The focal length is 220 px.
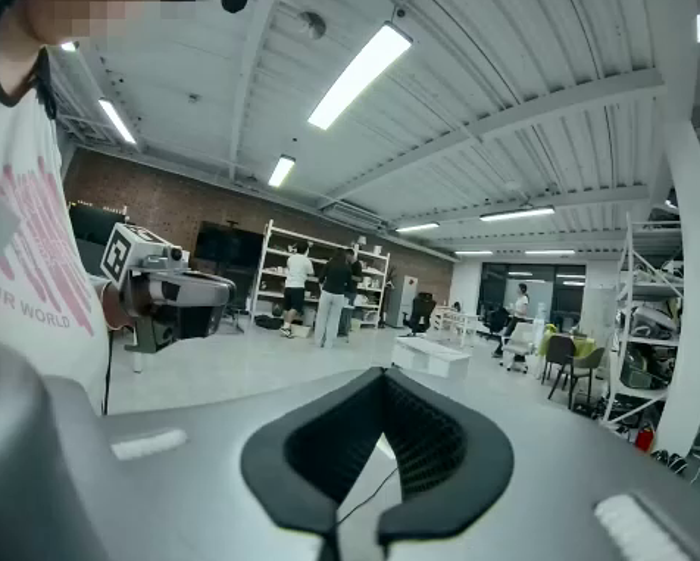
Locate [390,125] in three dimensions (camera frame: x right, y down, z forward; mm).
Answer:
(403, -1706, 2100)

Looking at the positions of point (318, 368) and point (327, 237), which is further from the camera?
point (327, 237)

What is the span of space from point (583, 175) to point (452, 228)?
342.6 cm

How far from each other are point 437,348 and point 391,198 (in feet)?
9.562

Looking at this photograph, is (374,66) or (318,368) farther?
(318,368)

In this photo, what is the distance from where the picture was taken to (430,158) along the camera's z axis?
7.298 ft

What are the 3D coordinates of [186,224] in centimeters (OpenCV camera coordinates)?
(-333.7, -104.2, 401.3)

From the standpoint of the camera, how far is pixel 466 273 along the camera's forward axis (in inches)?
222.34

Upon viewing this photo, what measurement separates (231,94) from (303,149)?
1.256 m

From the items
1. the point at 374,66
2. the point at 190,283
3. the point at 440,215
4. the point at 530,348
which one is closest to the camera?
the point at 190,283

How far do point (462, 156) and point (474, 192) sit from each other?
101.4 cm

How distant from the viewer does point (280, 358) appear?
113.91 inches

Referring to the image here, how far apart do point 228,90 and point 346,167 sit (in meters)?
1.964

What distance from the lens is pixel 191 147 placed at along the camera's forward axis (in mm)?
3155

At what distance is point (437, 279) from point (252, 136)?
5.657 meters

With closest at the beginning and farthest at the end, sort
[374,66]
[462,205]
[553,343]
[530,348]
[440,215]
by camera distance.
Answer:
1. [374,66]
2. [553,343]
3. [530,348]
4. [462,205]
5. [440,215]

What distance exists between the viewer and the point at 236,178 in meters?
4.314

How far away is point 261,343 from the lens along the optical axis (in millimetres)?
3326

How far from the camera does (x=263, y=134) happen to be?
2694 millimetres

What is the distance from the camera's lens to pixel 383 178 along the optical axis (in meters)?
3.036

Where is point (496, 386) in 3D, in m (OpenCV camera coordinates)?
(1.945, 1.515, 2.535)

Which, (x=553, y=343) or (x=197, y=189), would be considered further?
(x=197, y=189)

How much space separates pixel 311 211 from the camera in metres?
5.112
